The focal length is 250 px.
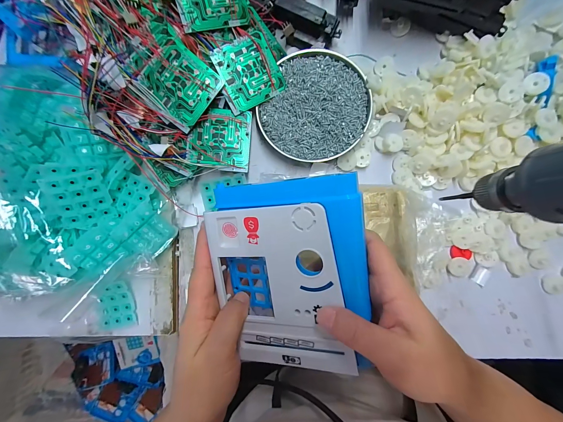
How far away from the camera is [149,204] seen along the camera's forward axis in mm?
289

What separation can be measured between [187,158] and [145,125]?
0.195ft

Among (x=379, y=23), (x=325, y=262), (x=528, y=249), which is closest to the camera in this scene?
(x=325, y=262)

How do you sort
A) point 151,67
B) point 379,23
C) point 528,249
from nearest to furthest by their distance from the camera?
point 151,67 < point 528,249 < point 379,23

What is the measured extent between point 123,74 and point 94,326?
0.304 metres

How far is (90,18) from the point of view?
249mm

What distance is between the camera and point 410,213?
26.8 cm

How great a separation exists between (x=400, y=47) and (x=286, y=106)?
0.569ft

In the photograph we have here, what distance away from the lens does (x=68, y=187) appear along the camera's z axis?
0.250 meters

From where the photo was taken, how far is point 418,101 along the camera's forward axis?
29.0cm

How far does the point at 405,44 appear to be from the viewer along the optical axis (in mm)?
319

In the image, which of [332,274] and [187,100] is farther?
[187,100]

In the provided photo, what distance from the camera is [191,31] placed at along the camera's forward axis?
26.4 centimetres

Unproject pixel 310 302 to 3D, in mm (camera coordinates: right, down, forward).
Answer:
(23, 72, 193)

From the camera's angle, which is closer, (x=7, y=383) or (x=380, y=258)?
(x=380, y=258)

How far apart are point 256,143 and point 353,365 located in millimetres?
262

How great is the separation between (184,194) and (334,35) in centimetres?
27.3

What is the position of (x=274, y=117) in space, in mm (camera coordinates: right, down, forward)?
(-8, -113, 298)

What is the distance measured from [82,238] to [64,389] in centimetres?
118.0

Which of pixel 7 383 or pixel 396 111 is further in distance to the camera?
pixel 7 383

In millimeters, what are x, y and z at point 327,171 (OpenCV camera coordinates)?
(59, -51, 315)

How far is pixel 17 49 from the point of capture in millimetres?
331

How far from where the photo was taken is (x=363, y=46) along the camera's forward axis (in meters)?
0.322
